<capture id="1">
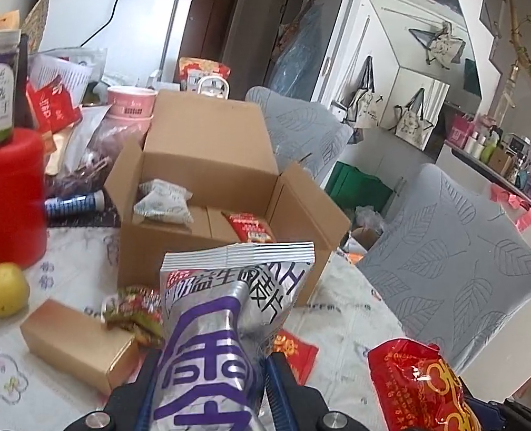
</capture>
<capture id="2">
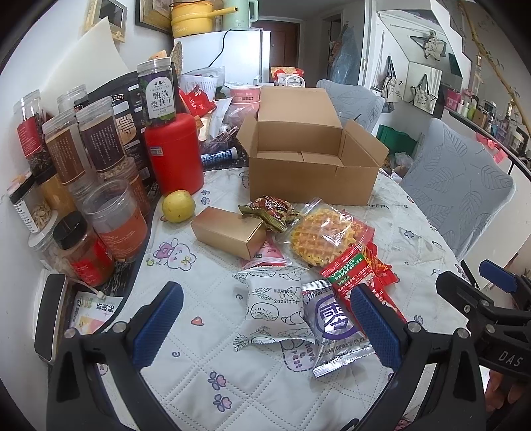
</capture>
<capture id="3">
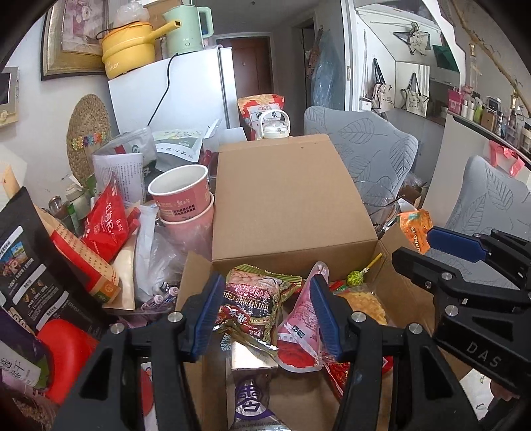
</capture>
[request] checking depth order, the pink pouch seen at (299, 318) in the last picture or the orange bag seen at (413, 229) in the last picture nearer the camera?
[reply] The pink pouch
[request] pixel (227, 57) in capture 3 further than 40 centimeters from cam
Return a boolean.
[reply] True
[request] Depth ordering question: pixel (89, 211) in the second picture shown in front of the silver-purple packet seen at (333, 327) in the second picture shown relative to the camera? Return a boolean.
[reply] False
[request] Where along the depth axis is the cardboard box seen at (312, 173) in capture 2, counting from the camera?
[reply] 31.7 centimeters
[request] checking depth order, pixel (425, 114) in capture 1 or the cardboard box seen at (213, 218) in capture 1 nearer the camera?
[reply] The cardboard box seen at (213, 218) in capture 1
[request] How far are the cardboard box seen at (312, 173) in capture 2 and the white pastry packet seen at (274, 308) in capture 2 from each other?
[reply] 22.2 centimeters
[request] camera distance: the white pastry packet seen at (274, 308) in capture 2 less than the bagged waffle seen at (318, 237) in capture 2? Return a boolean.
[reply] True
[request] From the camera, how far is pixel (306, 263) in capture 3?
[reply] 27.0 centimeters
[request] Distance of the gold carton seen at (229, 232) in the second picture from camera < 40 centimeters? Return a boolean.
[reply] True
